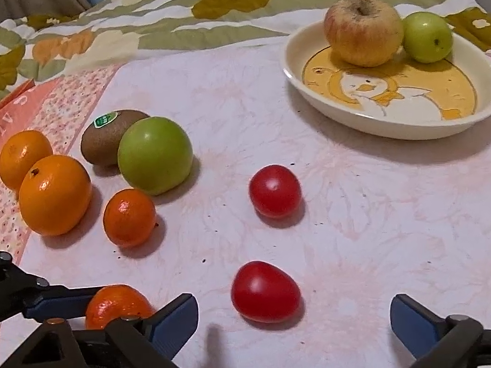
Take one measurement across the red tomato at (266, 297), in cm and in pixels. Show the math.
Actual size: about 3.1 cm
Opposite edges: (256, 323), (278, 268)
Size in the image = sqrt((278 - 256)^2 + (323 - 268)^2) = 59 px
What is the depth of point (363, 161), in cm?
23.9
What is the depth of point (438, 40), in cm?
27.3
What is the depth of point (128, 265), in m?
0.20
